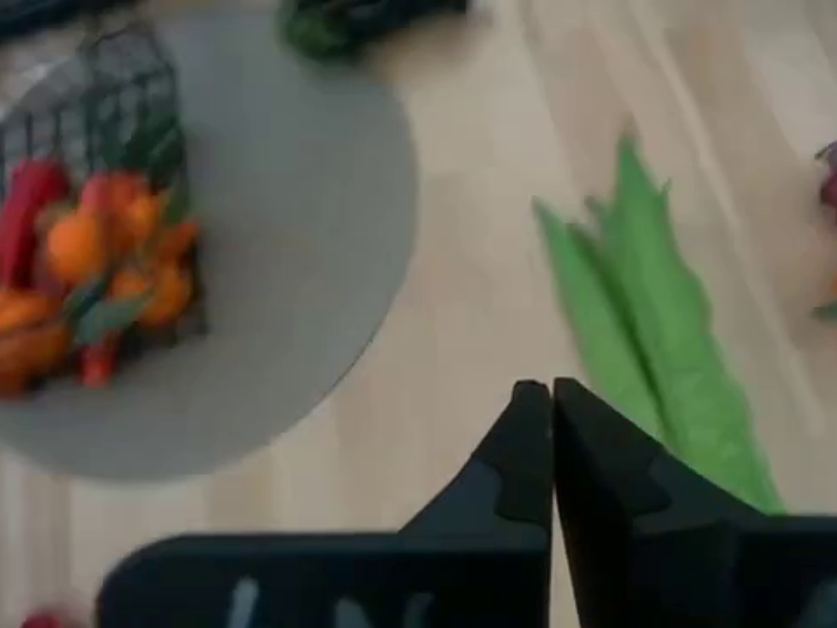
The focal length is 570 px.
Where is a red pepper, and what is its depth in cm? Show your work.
Position in the image: (42, 185)
Opposite edges: (1, 285), (49, 162)
Size in the image = sqrt((49 - 1)^2 + (285 - 162)^2) = 132 px
True size ≈ 9.6 cm
Distance = focal length * true size / size in the image = 570 * 9.6 / 132 = 41.5 cm
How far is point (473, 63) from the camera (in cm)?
41.1
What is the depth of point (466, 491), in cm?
6.3
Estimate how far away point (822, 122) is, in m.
0.359
